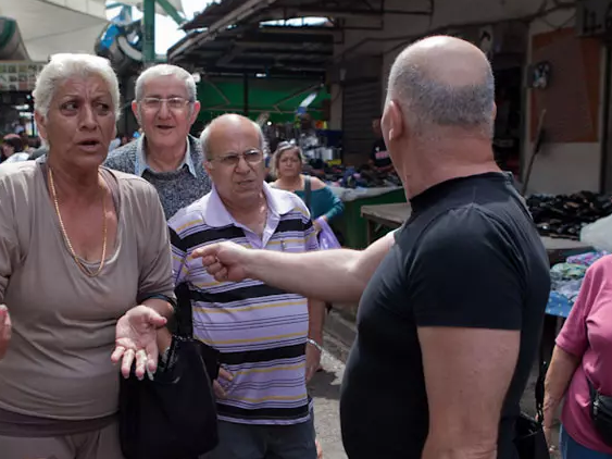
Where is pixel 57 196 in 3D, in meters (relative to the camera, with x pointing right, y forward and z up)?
(-0.74, 2.23, 0.10)

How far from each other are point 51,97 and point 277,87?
52.3 feet

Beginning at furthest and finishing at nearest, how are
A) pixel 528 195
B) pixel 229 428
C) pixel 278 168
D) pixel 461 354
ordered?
pixel 528 195 → pixel 278 168 → pixel 229 428 → pixel 461 354

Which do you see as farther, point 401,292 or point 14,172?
point 14,172

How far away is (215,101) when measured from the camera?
690 inches

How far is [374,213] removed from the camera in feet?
26.4

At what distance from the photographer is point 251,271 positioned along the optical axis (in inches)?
92.7

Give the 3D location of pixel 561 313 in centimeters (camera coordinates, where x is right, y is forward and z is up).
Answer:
(156, 486, -52)

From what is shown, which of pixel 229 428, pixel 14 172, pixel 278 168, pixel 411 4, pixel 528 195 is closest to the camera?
pixel 14 172

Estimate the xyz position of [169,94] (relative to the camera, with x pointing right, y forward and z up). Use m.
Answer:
(-0.60, 3.32, 0.59)

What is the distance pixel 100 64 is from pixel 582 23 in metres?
6.81

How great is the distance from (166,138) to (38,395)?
151 centimetres

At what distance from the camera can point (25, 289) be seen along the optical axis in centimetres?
207

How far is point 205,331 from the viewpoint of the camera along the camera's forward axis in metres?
2.76

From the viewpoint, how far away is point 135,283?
2263 millimetres

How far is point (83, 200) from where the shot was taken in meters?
2.28

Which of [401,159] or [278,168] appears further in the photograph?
[278,168]

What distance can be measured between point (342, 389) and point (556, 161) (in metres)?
7.52

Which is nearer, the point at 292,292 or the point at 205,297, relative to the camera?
the point at 292,292

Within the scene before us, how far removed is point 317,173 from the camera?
11876 millimetres

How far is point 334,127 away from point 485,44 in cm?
538

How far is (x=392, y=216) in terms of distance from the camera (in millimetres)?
7639

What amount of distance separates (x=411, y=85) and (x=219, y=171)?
1.38 meters
